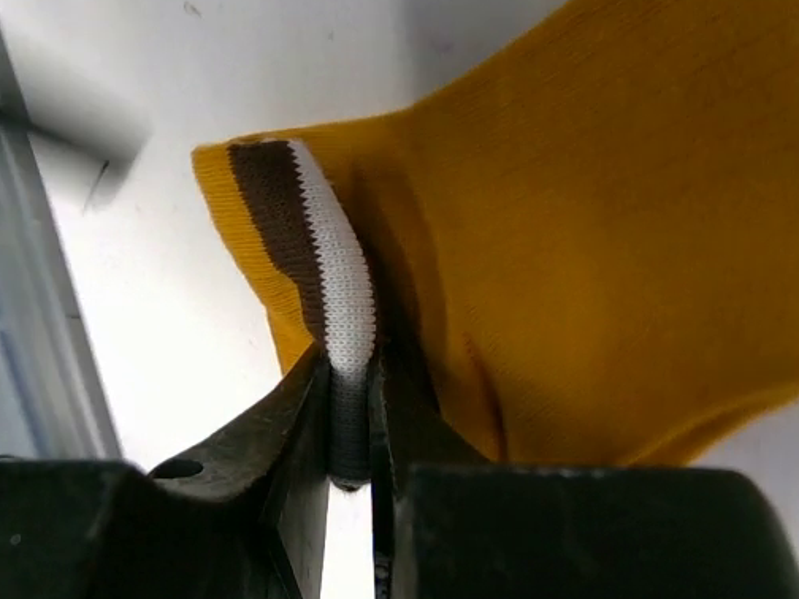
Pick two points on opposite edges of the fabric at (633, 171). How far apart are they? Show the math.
True span ~ 8.1 cm
Edges: (551, 16), (760, 413)
Span in the image = sqrt((760 - 551)**2 + (413 - 16)**2) = 449 px
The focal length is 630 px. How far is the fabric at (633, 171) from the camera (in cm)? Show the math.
Depth = focal length * true span / span in the image = 630 * 8.1 / 449 = 11.4 cm
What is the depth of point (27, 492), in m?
0.033
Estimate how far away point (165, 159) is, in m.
0.193
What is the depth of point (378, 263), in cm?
14.0
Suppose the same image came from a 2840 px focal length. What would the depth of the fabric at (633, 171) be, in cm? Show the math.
Depth = focal length * true span / span in the image = 2840 * 8.1 / 449 = 51.2 cm
